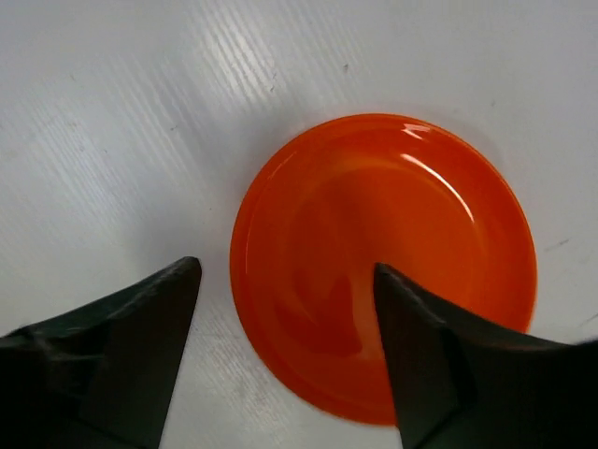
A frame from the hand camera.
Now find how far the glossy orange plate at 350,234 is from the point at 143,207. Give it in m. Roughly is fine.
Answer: 0.11 m
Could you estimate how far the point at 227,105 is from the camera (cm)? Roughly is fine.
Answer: 19 cm
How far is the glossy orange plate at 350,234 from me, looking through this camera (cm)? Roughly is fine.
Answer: 20 cm
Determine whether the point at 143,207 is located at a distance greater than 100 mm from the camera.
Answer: yes
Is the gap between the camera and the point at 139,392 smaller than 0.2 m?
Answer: yes
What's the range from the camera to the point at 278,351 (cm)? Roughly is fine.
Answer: 21 cm
